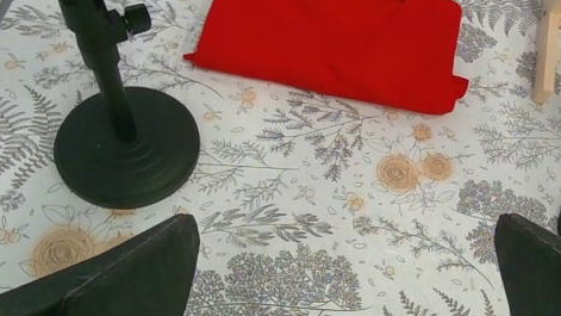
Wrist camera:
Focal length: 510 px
which way to nudge the arm for the tripod stand @ (129, 137), left or right Left.
Tell the distance of the fingers tips to the red cloth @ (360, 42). (in cm) 38.8 centimeters.
From the camera, how far is the tripod stand @ (129, 137) in cm? 40.7 centimeters.
